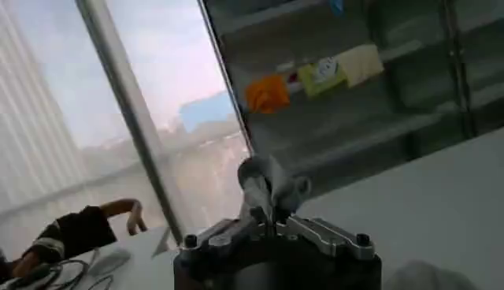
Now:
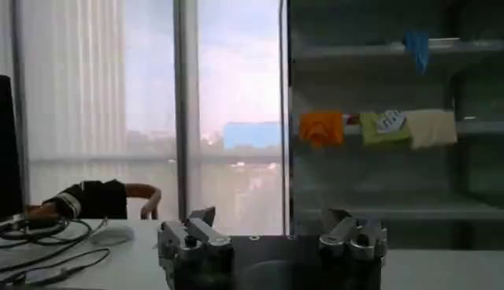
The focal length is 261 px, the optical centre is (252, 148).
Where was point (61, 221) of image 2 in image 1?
[53, 268]
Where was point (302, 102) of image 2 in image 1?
[242, 73]
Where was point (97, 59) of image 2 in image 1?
[12, 88]
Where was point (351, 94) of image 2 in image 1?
[285, 50]
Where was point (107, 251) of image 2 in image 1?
[110, 278]
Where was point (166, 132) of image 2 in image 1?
[120, 137]
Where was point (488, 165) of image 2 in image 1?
[414, 80]
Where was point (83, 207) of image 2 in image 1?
[65, 244]
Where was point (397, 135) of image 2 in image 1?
[333, 80]
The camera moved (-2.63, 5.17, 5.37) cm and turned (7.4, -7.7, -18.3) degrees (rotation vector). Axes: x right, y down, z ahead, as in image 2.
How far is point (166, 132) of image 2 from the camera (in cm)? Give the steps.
Same point in image 1: (120, 137)
Lens distortion: small
Without the rotation = (120, 137) rotated by (-7.4, 7.7, 18.3) degrees = (166, 137)
Parallax in y = 137 - 132 = 5 px, too small to triangulate
Estimated depth ≈ 183.0 cm
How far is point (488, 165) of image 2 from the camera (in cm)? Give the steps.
Same point in image 1: (414, 80)
Lens distortion: small
Without the rotation = (414, 80) rotated by (-7.4, 7.7, 18.3) degrees = (474, 174)
Parallax in x = 474 - 488 = -14 px
Pixels from centre = 474 - 252 = 222 px
Depth = (focal length * move right - pixels from centre * move ahead) / parallax = (261 * (-2.63) - 222 * 5.37) / (-14) = (-686.43 - 1192.14) / (-14) = -1878.57 / (-14) = 134.2 cm
